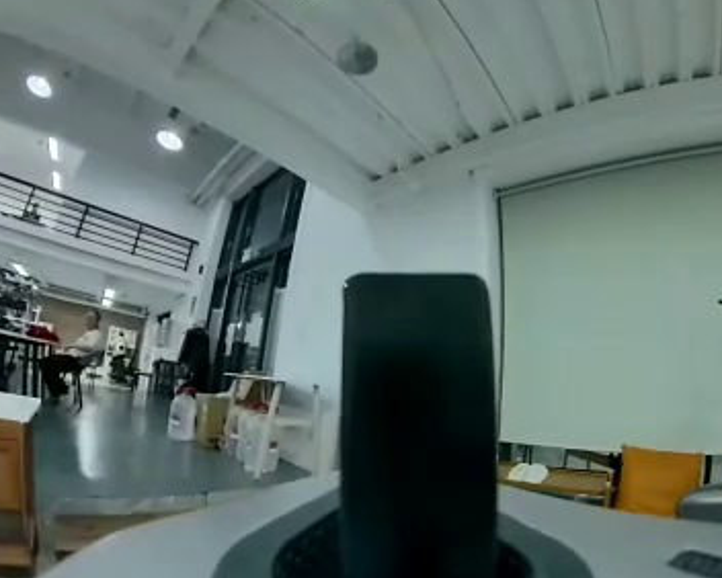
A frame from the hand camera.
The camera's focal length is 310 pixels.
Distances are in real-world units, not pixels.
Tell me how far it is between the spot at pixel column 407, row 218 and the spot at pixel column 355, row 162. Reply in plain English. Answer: About 0.71 m.
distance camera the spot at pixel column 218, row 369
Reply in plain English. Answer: Its depth is about 5.12 m.
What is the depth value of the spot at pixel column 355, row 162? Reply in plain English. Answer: Roughly 2.79 m from the viewpoint.
